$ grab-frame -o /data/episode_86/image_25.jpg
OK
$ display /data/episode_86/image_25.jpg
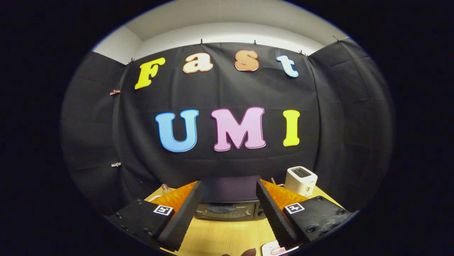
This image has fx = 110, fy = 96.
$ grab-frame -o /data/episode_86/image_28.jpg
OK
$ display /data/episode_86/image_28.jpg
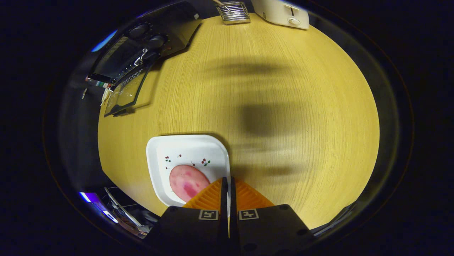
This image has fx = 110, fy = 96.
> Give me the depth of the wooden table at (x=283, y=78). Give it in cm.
14.7
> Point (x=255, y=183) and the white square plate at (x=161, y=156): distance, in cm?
16.4
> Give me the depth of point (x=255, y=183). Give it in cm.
14.0
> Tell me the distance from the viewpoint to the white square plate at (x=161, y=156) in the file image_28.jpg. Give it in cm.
17.1
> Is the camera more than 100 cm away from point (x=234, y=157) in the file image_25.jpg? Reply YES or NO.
NO
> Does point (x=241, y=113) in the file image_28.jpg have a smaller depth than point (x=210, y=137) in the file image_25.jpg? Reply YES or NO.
YES
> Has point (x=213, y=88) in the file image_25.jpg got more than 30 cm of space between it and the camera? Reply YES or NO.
YES
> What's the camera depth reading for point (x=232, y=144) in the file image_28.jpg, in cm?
15.3
